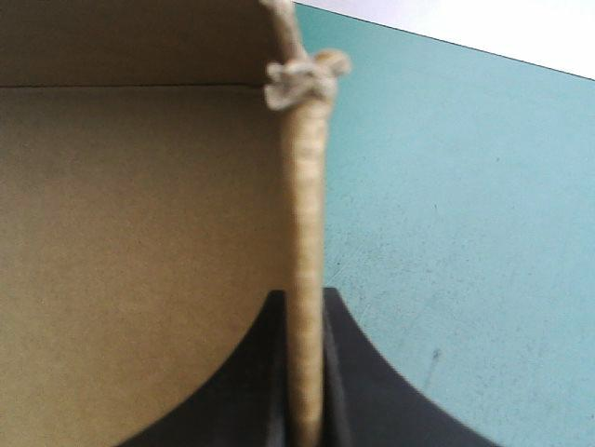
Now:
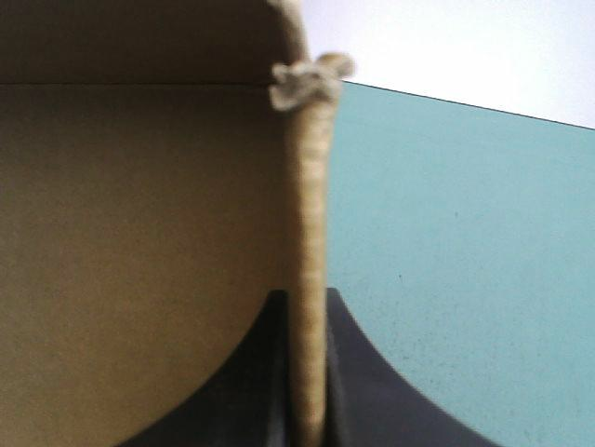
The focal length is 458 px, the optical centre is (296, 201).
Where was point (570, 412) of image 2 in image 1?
[574, 337]
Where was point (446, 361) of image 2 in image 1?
[464, 279]
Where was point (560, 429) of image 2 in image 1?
[561, 350]
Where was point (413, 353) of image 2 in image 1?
[435, 268]
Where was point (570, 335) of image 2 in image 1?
[588, 275]
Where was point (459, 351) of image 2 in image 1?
[478, 273]
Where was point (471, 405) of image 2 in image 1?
[481, 317]
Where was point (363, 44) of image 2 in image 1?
out of view
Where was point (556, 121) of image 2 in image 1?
out of view
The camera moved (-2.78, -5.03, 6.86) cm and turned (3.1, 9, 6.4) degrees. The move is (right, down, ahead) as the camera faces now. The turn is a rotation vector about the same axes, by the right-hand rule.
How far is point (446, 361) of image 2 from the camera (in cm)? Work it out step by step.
Same point in image 1: (464, 279)
Lens distortion: small
Without the rotation = (464, 279) rotated by (-3.1, -9, -6.4) degrees = (396, 286)
Parallax in y = 286 − 361 = -75 px
Pixels from centre = 286 − 201 = 85 px
Depth = (focal length × move down − pixels from centre × move ahead) / parallax = (458 × (-5.03) − 85 × 6.86) / (-75) = (-2303.74 − 583.1) / (-75) = -2886.84 / (-75) = 38.5 cm
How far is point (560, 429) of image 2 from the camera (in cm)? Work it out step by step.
Same point in image 1: (561, 350)
Lens distortion: small
Without the rotation = (561, 350) rotated by (-3.1, -9, -6.4) degrees = (491, 340)
Parallax in y = 340 − 429 = -89 px
Pixels from centre = 340 − 201 = 139 px
Depth = (focal length × move down − pixels from centre × move ahead) / parallax = (458 × (-5.03) − 139 × 6.86) / (-89) = (-2303.74 − 953.54) / (-89) = -3257.28 / (-89) = 36.6 cm
